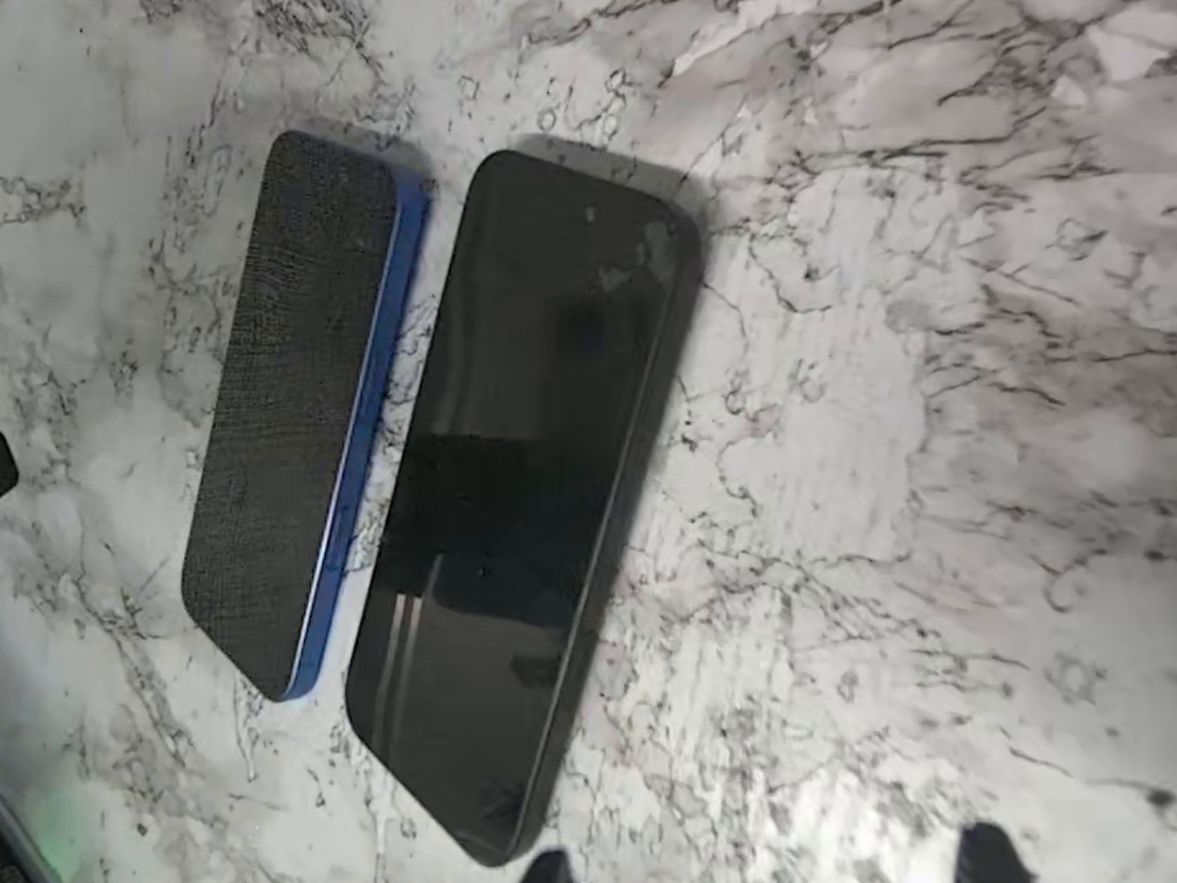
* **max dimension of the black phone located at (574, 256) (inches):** 5.7
